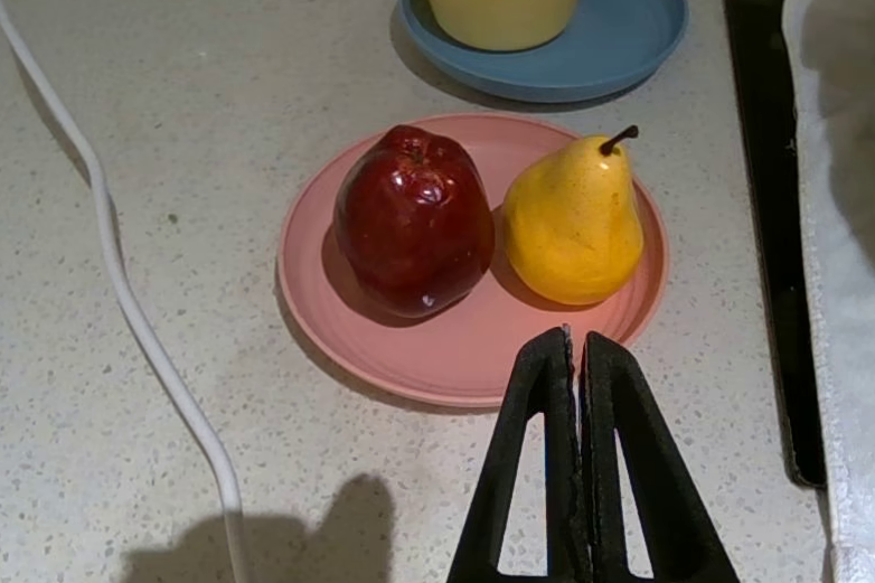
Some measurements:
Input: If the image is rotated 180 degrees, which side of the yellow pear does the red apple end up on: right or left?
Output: Right
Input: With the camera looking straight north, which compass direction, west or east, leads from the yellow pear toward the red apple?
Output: West
